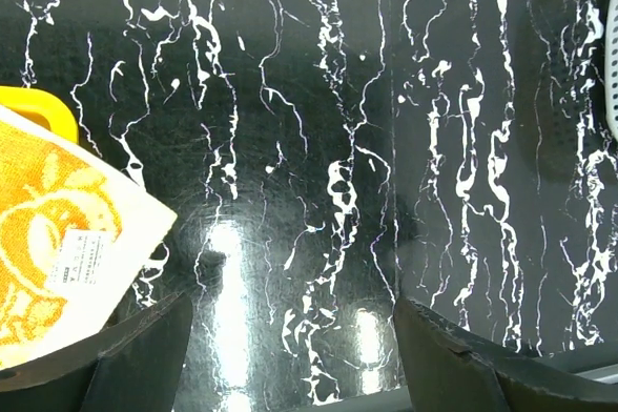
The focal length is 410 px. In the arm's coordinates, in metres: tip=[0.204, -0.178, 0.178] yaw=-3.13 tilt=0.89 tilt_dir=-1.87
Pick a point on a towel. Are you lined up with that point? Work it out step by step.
Towel: at (59, 230)
Where the gripper would land if lowered straight down: (214, 274)
Error right in the picture ≈ -0.093 m
Error up in the picture ≈ 0.029 m
Picture right, in the arm's axes = (cos(yaw), sin(yaw)) = (cos(-3.13), sin(-3.13)) = (-1.000, -0.012)
Picture up, in the arm's axes = (-sin(yaw), cos(yaw)) = (0.012, -1.000)
Move = error right × picture right + error up × picture up = -0.093 × (-1.000, -0.012) + 0.029 × (0.012, -1.000) = (0.093, -0.028) m
Goal = tip + move = (0.204, -0.178) + (0.093, -0.028) = (0.297, -0.206) m
Length of the move = √(0.093² + (-0.028)²) = 0.097 m
Lined up (within 0.02 m)? 0.097 ≥ 0.02, so no
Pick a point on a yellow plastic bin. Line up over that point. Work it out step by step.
Yellow plastic bin: at (38, 105)
Where the gripper would land if lowered straight down: (214, 274)
Error right in the picture ≈ -0.103 m
Error up in the picture ≈ 0.093 m
Picture right, in the arm's axes = (cos(yaw), sin(yaw)) = (cos(-3.13), sin(-3.13)) = (-1.000, -0.012)
Picture up, in the arm's axes = (-sin(yaw), cos(yaw)) = (0.012, -1.000)
Move = error right × picture right + error up × picture up = -0.103 × (-1.000, -0.012) + 0.093 × (0.012, -1.000) = (0.104, -0.092) m
Goal = tip + move = (0.204, -0.178) + (0.104, -0.092) = (0.308, -0.270) m
Length of the move = √(0.104² + (-0.092)²) = 0.139 m
Lined up already (within 0.02 m)? 0.139 ≥ 0.02, so no
